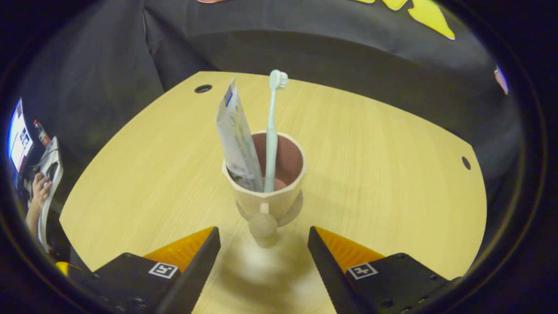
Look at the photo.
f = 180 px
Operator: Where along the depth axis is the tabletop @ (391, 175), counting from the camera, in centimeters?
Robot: 27.3 centimeters
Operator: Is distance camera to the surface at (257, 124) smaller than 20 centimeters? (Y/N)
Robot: N
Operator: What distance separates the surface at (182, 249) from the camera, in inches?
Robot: 3.5 inches
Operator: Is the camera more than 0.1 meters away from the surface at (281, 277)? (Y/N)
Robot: Y
